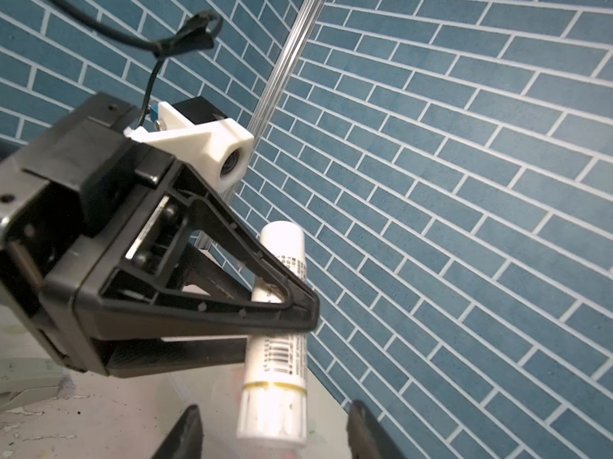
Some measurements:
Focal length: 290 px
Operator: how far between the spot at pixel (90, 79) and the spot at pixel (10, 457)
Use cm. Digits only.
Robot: 54.1
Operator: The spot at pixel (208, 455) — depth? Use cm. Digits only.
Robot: 32.4
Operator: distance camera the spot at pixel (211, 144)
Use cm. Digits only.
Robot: 16.2
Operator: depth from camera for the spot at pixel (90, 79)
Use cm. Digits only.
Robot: 50.0
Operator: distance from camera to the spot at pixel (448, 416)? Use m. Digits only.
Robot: 0.501
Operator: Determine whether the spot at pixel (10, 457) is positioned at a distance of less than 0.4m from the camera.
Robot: yep
